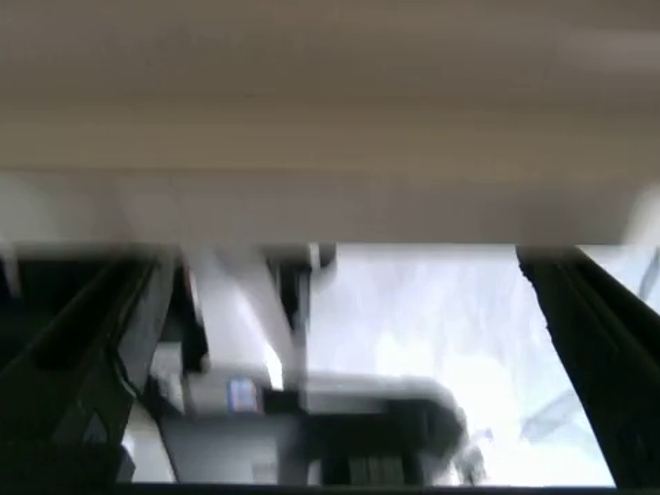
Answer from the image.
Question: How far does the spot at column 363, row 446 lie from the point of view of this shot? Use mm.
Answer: The spot at column 363, row 446 lies at roughly 328 mm from the camera.

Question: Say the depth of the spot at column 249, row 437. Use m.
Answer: From where the picture was taken, the spot at column 249, row 437 is about 0.33 m away.

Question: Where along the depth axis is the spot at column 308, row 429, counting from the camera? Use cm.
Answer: From the viewpoint of this photo, the spot at column 308, row 429 is 33 cm away.

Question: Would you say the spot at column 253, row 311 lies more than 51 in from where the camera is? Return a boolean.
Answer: False

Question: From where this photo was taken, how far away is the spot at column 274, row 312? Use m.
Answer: From the lens, the spot at column 274, row 312 is about 0.57 m away.

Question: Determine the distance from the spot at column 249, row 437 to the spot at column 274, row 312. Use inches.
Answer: The estimated distance from the spot at column 274, row 312 to the spot at column 249, row 437 is 10 in.

